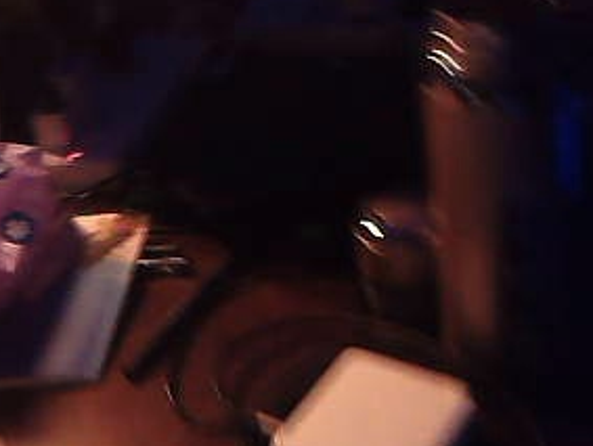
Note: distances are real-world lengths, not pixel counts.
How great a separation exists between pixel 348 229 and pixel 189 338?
135mm

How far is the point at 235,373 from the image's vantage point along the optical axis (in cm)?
57.0

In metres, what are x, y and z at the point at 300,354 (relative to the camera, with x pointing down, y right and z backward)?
(0.077, 0.003, -0.575)

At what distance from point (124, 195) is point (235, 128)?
0.110 metres

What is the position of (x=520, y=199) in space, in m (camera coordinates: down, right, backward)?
(-0.011, 0.108, -0.453)

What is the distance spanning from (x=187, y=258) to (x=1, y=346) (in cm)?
12.4

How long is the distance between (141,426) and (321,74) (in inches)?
15.40

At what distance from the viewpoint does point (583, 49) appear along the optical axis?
439mm

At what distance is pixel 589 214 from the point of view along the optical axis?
0.499 meters

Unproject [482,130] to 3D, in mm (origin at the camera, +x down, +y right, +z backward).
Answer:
(-43, 86, -437)

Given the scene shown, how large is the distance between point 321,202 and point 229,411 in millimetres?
188

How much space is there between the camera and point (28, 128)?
0.742 meters

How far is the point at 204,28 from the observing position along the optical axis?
0.913 metres

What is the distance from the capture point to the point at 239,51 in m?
0.881

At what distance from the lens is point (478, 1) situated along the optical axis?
1.446 ft

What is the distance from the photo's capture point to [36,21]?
698 mm

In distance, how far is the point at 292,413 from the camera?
0.538 m

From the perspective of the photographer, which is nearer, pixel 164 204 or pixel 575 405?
pixel 575 405

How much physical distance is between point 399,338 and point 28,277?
0.223 m
